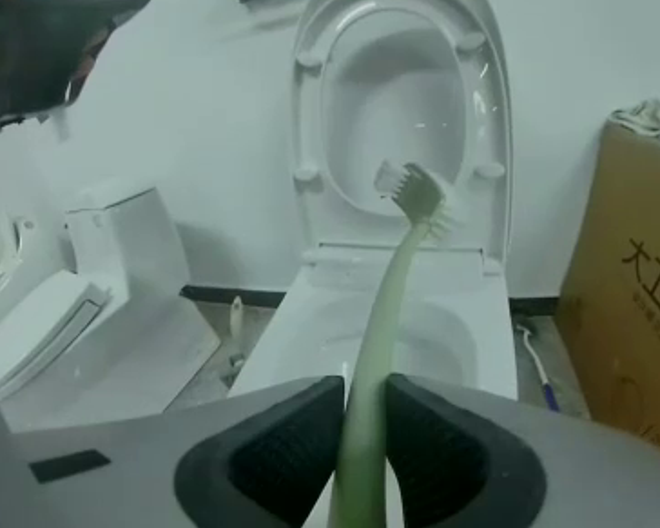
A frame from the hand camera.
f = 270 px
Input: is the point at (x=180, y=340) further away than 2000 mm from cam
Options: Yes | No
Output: No
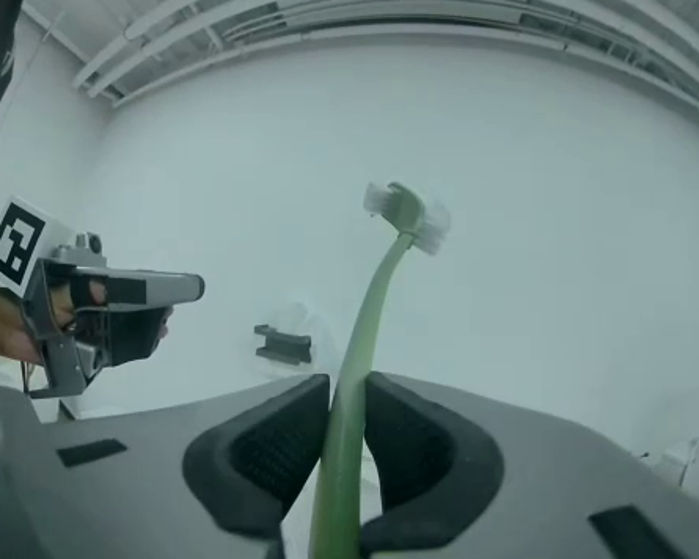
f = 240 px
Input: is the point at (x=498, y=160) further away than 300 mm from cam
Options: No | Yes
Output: Yes
